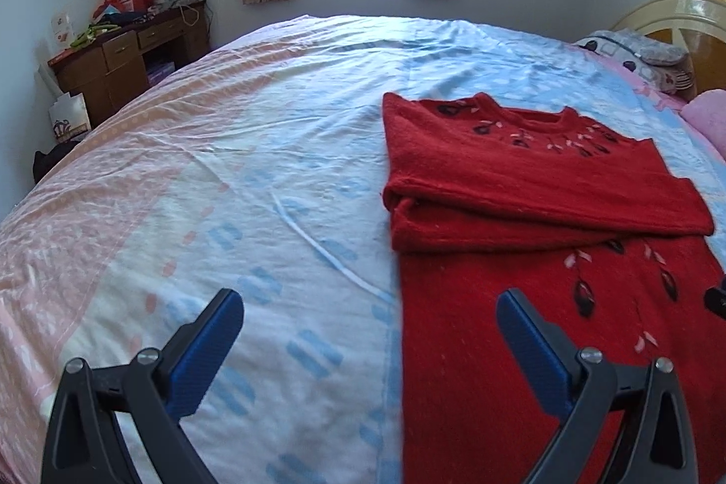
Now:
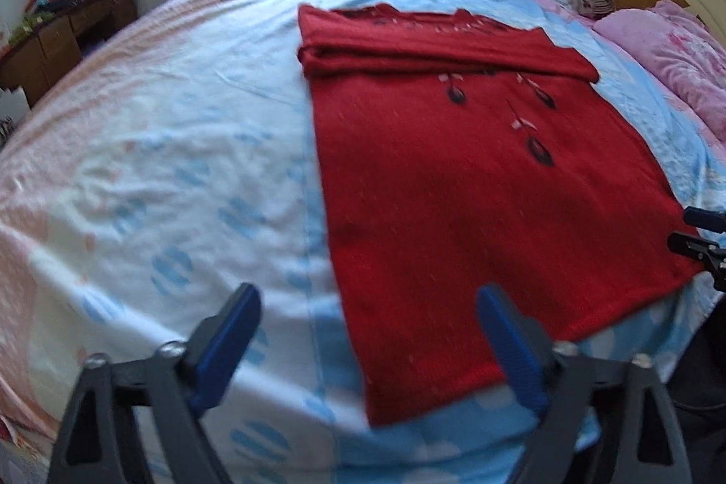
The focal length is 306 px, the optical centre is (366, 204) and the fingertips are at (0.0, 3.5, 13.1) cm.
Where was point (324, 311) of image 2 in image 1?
out of view
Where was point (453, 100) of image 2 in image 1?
[581, 309]
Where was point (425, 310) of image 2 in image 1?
out of view
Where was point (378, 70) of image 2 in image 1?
[492, 249]
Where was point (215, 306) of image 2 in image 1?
out of view
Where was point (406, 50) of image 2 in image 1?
[529, 209]
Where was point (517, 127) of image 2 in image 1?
[641, 348]
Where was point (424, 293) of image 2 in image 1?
out of view
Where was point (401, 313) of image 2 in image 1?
out of view
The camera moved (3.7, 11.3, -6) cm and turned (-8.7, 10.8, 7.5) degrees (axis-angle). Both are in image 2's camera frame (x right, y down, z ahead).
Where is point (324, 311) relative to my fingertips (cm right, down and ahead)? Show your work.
Same point in image 1: out of view, so can't triangulate
Estimated depth ≈ 14.2 cm
Right of the camera ≈ -2.1 cm
Down from the camera ≈ 5.2 cm
From the fingertips = (right, down, depth) - fingertips = (-2.1, 5.2, 14.2) - (0.0, 3.5, 13.1) = (-2.1, 1.7, 1.1) cm
Is that point where the fingertips would close? no
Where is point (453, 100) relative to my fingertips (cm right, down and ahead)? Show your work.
Same point in image 1: (581, 309)
Lens distortion: too large to triangulate
Estimated depth ≈ 23.9 cm
Right of the camera ≈ 7.3 cm
Down from the camera ≈ -8.7 cm
From the fingertips = (right, down, depth) - fingertips = (7.3, -8.7, 23.9) - (0.0, 3.5, 13.1) = (7.3, -12.2, 10.8) cm
Is that point where the fingertips would close? no
